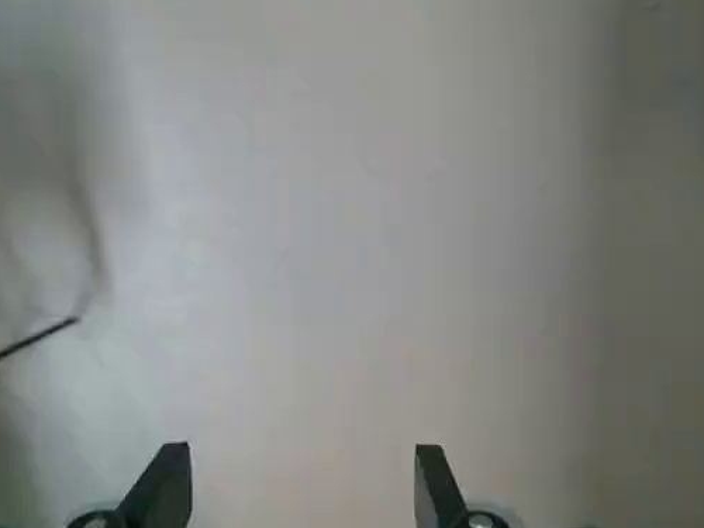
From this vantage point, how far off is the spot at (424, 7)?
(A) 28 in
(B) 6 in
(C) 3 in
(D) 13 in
(D)
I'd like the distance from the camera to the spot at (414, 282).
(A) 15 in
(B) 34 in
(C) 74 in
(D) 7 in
(A)
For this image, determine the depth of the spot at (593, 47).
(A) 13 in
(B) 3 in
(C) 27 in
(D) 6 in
(A)
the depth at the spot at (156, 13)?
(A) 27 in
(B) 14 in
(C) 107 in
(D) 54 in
(B)
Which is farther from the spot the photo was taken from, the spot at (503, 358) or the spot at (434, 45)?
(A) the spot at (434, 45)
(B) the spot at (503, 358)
(B)
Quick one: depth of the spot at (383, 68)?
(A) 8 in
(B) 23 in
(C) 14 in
(C)
